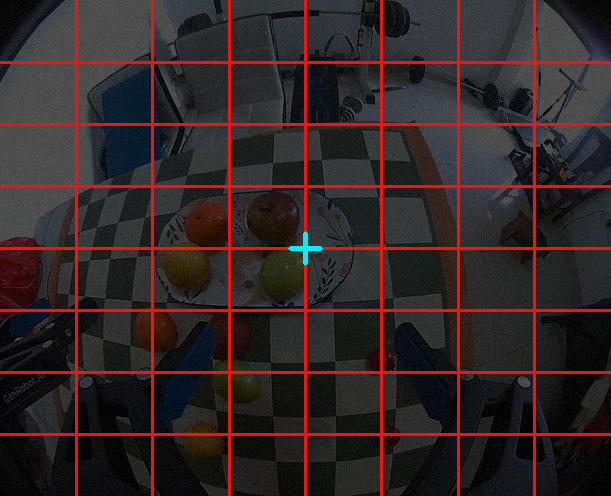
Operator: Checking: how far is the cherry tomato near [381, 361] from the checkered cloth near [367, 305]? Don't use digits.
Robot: Seven centimetres
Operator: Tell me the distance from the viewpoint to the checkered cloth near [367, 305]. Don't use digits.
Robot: Twenty-eight centimetres
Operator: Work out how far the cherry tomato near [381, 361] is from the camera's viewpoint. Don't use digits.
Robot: Twenty-four centimetres
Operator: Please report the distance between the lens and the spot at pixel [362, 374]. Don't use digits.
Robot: Twenty-six centimetres
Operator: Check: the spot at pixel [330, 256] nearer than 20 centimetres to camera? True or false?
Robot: False
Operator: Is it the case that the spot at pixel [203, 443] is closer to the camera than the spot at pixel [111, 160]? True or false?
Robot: True
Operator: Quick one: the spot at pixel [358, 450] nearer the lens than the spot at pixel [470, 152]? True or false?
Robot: True
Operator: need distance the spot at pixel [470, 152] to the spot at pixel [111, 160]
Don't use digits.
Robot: Two hundred nine centimetres
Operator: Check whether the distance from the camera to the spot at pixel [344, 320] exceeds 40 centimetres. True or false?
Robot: False
